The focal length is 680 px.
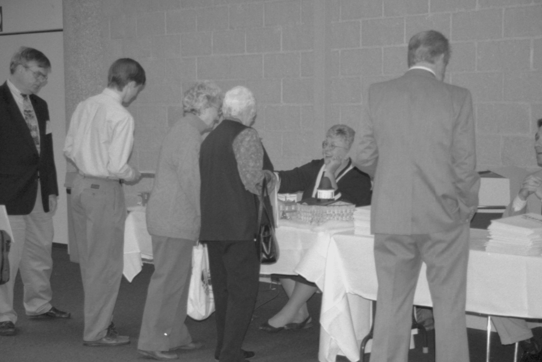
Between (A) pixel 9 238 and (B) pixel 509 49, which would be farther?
(B) pixel 509 49

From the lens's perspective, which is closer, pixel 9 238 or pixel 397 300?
pixel 397 300

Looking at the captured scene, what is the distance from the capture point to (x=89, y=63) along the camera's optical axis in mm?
5831

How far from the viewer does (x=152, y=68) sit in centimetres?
554

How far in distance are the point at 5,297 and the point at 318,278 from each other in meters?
1.71

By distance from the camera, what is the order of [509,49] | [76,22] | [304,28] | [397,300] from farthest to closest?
[76,22] → [304,28] → [509,49] → [397,300]

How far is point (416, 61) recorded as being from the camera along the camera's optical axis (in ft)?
8.09

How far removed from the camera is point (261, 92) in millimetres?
4955

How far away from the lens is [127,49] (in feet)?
18.7

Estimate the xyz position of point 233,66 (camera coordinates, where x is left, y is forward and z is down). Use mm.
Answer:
(281, 5081, -855)

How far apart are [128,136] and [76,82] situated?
9.52ft

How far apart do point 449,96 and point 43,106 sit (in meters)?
2.30

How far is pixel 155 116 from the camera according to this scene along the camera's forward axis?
559cm

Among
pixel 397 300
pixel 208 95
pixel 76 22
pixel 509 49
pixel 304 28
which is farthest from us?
pixel 76 22

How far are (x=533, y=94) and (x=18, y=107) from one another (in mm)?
2807

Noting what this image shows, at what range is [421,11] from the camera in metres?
4.16

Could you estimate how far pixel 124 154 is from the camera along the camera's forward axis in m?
3.19

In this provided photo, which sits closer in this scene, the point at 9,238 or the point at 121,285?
the point at 9,238

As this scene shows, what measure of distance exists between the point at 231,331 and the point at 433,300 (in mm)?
879

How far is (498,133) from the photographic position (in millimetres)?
4020

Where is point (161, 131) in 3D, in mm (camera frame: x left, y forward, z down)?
(889, 5553, -405)

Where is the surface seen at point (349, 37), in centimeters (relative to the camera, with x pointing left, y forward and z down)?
(-52, 450, -95)

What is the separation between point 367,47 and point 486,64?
0.79 metres
